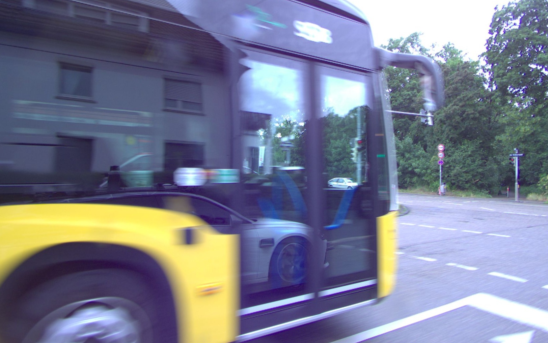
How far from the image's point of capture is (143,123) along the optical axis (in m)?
3.69

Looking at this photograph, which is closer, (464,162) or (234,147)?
(234,147)

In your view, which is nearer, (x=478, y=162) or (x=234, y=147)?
(x=234, y=147)

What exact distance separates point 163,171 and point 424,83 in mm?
2515

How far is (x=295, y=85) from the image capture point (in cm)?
255

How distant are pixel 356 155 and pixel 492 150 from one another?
38.4 m

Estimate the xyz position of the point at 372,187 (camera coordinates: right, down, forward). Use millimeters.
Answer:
(915, 141, 3027)

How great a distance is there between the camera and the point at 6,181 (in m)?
1.63

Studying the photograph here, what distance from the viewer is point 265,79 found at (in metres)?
4.33

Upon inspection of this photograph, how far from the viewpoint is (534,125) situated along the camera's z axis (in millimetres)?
26988

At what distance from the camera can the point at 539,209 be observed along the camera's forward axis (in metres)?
13.9

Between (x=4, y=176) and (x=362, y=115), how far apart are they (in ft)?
8.84

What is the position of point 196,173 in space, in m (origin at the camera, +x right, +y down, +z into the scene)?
(-0.51, 0.01, 2.10)

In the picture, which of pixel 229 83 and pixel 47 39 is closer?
pixel 47 39

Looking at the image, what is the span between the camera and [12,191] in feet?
4.93

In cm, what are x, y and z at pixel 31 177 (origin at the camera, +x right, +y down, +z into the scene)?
(-123, 3, 163)

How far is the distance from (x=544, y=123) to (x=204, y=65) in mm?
33171

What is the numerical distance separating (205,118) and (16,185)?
106 cm

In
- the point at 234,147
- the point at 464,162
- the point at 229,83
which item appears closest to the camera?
the point at 229,83

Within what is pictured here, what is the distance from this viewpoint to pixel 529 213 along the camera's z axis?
491 inches

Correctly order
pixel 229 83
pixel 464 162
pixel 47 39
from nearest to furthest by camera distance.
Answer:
pixel 47 39
pixel 229 83
pixel 464 162

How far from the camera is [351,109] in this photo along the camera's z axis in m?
2.95

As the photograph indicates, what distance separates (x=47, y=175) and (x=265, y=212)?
6.86 feet
